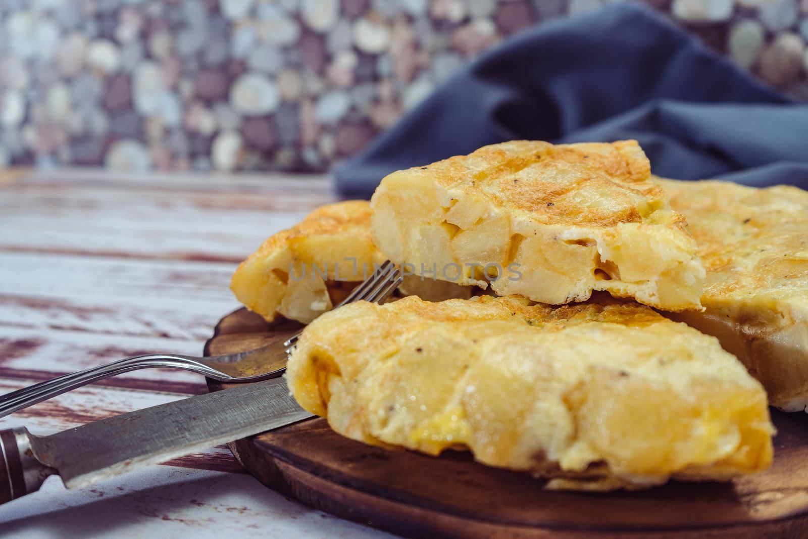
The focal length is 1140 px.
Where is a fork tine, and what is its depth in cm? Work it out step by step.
Position in the image: (367, 292)
Edges: (284, 345), (398, 270)
Apparent size = sqrt((398 - 284)^2 + (345 - 270)^2) = 136 px
True size ≈ 4.2 cm
Depth = focal length * true size / apparent size = 1140 * 4.2 / 136 = 35.2 cm
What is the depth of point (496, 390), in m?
0.260
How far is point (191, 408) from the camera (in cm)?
29.7
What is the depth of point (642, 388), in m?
0.254
